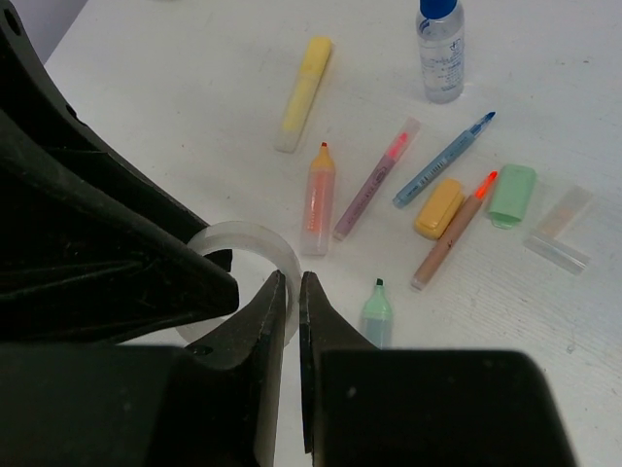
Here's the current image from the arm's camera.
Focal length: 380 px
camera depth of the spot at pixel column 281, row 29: 0.412 m
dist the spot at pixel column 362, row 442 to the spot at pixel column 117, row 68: 0.592 m
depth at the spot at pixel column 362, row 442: 0.030 m
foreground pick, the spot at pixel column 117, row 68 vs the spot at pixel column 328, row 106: the spot at pixel column 328, row 106
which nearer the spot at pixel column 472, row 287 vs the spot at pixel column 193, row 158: the spot at pixel column 472, row 287
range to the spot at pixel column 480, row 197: 0.285 m
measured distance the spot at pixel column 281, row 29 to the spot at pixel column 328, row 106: 0.122 m
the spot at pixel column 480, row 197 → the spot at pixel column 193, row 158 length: 0.288 m
